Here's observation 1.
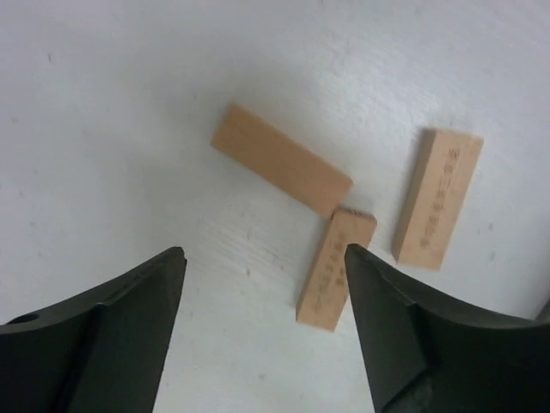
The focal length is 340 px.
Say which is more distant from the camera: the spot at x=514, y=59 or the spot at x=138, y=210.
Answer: the spot at x=138, y=210
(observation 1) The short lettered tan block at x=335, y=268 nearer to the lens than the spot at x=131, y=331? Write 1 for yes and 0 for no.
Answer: 0
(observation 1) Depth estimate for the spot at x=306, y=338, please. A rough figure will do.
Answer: 0.23 m
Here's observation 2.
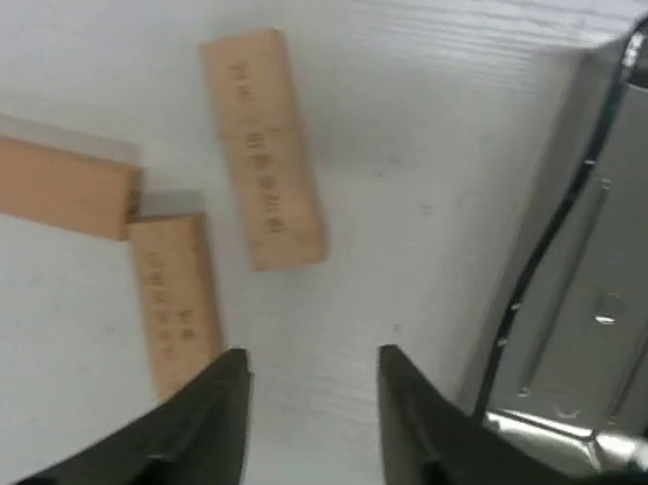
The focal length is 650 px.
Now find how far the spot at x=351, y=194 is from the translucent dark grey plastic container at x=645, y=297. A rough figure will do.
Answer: 0.10 m
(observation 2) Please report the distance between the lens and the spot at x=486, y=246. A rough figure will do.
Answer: 0.22 m
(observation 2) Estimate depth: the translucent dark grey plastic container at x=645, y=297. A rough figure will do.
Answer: 0.21 m
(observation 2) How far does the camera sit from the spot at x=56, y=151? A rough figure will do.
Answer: 0.23 m
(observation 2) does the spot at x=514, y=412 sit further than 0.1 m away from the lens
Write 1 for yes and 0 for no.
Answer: 1
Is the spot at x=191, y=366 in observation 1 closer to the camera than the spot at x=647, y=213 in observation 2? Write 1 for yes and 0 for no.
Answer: 0
